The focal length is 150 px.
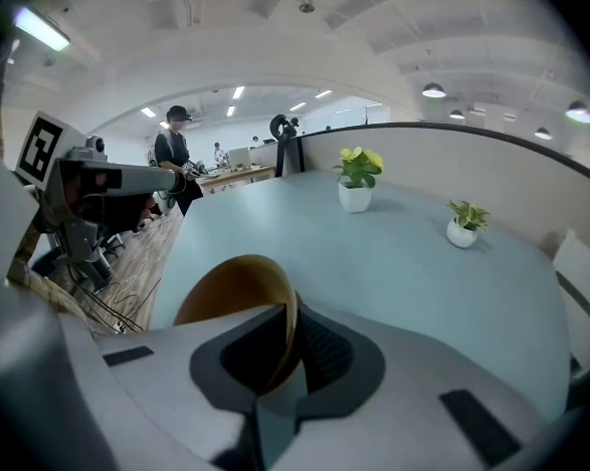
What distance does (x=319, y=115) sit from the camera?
4093 mm

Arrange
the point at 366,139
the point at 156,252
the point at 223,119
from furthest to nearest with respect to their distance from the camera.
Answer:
the point at 223,119 → the point at 156,252 → the point at 366,139

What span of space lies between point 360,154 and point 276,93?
5.32 meters

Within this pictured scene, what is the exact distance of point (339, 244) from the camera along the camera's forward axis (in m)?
0.27

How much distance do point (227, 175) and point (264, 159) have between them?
52.2cm

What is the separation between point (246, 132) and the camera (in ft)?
13.89

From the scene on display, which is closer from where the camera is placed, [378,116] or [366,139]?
[366,139]

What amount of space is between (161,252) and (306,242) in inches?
100.03

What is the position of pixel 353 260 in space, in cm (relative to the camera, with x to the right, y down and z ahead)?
(9.3, 4.0, 23.2)

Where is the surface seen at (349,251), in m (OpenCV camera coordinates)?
(0.093, 0.028, 0.251)

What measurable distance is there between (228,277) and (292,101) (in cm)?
566.2

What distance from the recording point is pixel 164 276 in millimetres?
232

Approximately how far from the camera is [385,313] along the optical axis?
151 mm

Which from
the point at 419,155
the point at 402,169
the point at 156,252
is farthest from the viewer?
the point at 156,252

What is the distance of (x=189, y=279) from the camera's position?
225mm

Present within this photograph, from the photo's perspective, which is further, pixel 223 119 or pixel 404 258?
pixel 223 119

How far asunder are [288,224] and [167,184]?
0.860 feet

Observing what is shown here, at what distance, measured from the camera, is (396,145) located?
47.5 cm

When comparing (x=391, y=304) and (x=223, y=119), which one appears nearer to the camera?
(x=391, y=304)

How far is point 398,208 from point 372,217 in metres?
0.11

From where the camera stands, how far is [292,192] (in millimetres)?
573

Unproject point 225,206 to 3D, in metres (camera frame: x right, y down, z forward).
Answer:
(-0.260, -0.109, 0.530)

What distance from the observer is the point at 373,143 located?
0.56 metres
